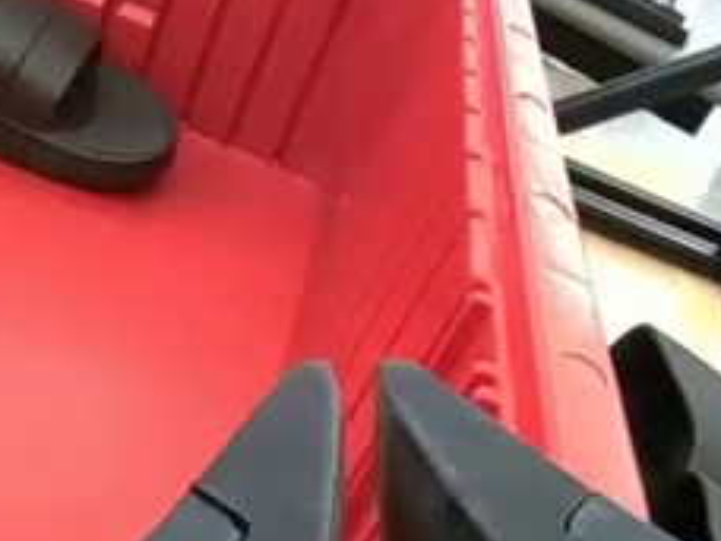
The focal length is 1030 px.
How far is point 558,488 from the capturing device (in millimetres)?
77

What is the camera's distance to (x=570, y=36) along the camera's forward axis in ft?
3.232

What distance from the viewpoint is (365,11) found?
1.487 feet

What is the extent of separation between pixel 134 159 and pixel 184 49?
0.259ft

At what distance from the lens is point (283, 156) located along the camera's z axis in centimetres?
50.2

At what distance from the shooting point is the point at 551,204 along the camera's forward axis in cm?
22.7

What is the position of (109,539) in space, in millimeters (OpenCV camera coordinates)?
(-73, 77, 293)

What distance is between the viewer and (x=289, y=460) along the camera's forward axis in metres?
0.080

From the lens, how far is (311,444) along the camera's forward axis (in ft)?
0.275

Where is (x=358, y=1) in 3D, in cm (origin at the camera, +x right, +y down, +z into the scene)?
(-0.2, -12.0, 45.5)

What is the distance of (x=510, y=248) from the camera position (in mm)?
212

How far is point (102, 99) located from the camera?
1.483 ft

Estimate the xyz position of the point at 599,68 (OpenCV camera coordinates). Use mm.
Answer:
(224, -194, 993)
